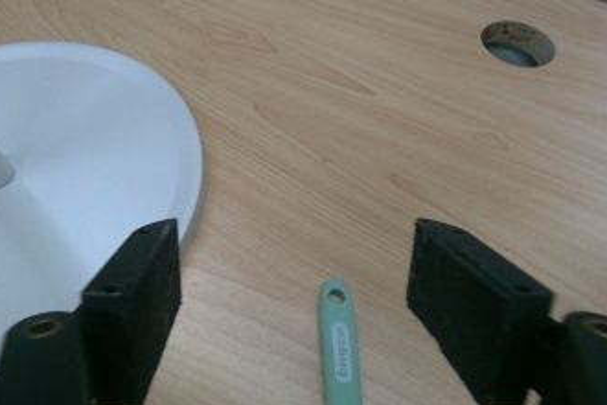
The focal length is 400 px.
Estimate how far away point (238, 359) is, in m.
0.170
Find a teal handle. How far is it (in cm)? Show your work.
Location: (337, 312)
Edges: (322, 362), (357, 360)
Size in pixels = √((357 - 322)² + (362 - 360)²) = 35 px
Actual size ≈ 1.4 cm
Distance = focal length × actual size / size in pixels = 400 × 1.4 / 35 = 16.0 cm
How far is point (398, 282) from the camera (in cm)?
18.8
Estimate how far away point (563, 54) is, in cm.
27.2
